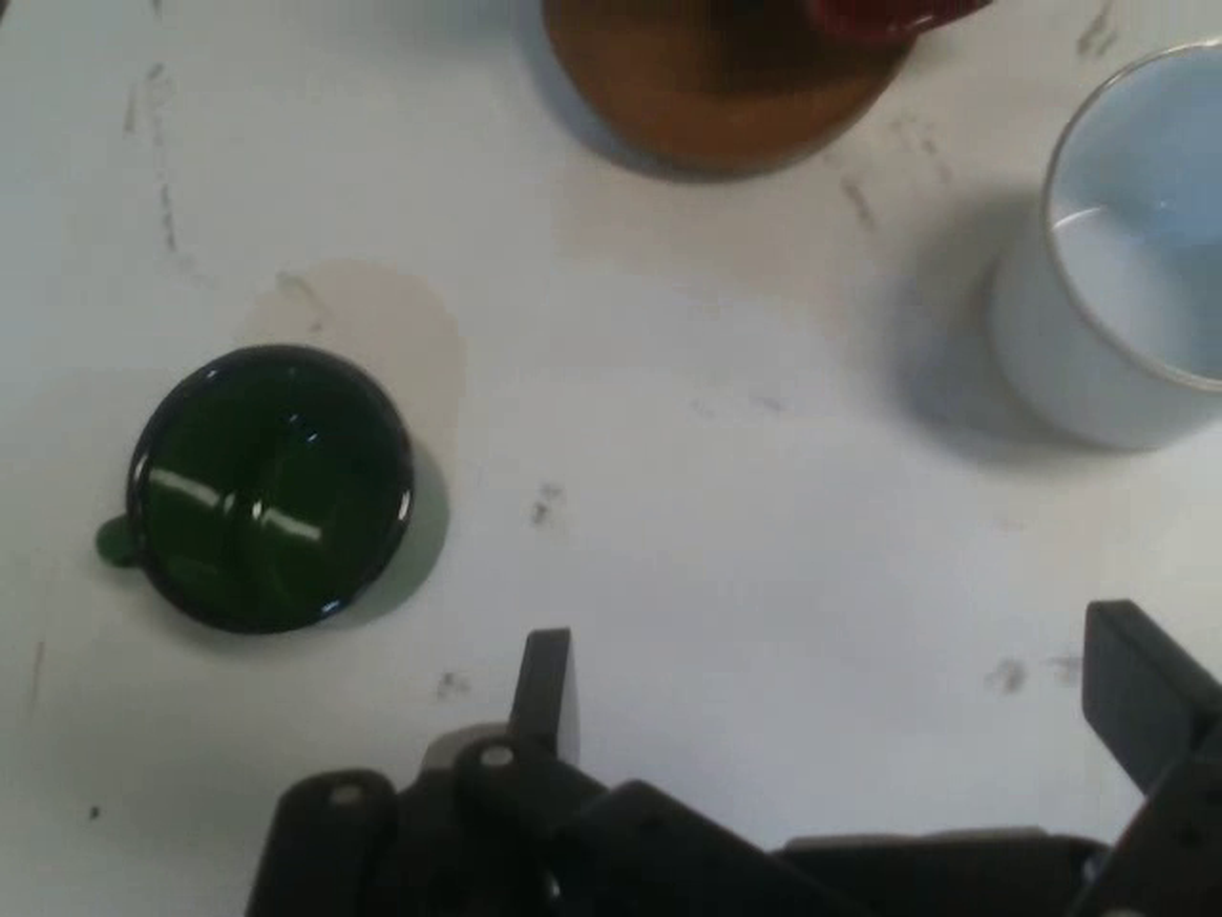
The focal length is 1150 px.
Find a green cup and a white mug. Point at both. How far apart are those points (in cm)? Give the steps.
Green cup: pixel (268, 488), depth ≈ 40.3 cm
White mug: pixel (1127, 268), depth ≈ 39.4 cm
Offset in the image plane ≈ 30.3 cm
Depth offset = 40.3 − 39.4 = 0.9 cm
Total distance = √(offset in the image plane² + depth offset²) = √(30.3² + 0.9²) = 30.3 cm
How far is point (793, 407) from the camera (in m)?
0.41
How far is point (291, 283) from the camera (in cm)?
42.9
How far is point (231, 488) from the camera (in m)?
0.39
